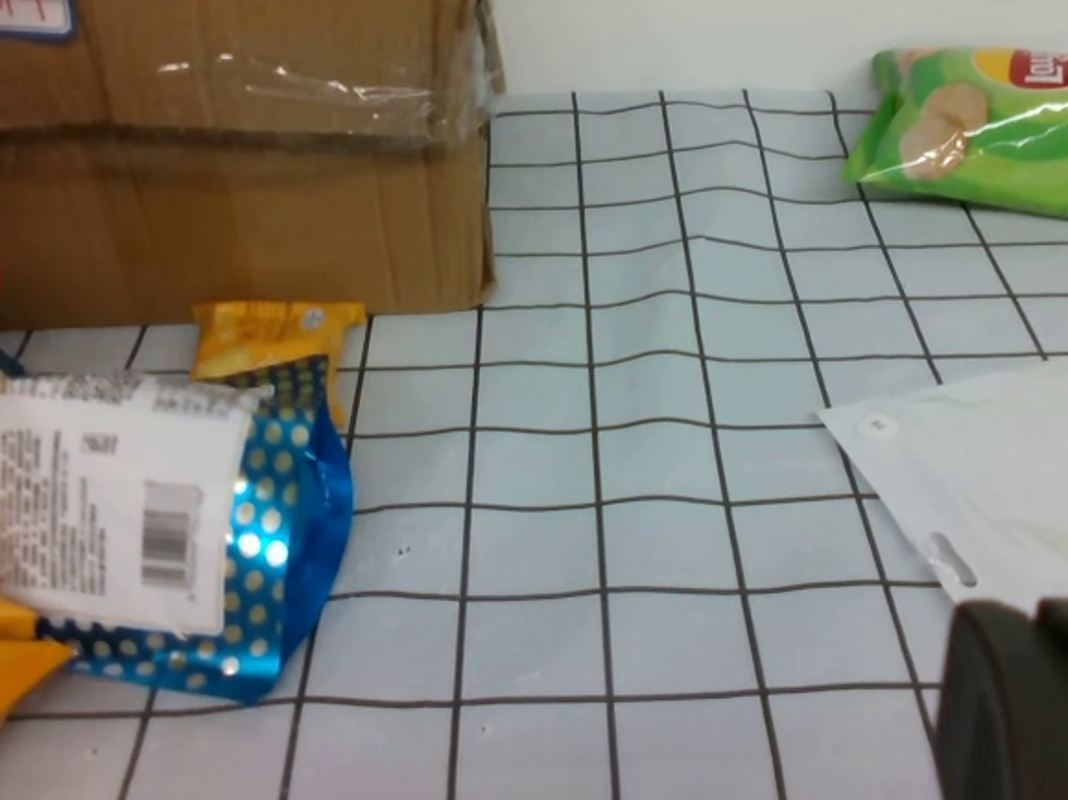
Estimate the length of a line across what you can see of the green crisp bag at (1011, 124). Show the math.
Real span: about 7.8 cm
Endpoints: (1009, 209), (1013, 49)
Apparent span = sqrt((1013 - 1009)^2 + (209 - 49)^2) = 160 px
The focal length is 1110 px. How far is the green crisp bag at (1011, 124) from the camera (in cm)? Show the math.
Distance = focal length * real span / apparent span = 1110 * 7.8 / 160 = 54.1 cm
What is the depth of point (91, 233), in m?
0.446
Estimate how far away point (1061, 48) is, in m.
0.628
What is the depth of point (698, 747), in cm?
35.1
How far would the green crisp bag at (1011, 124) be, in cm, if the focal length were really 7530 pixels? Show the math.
Distance = focal length * real span / apparent span = 7530 * 7.8 / 160 = 367.1 cm
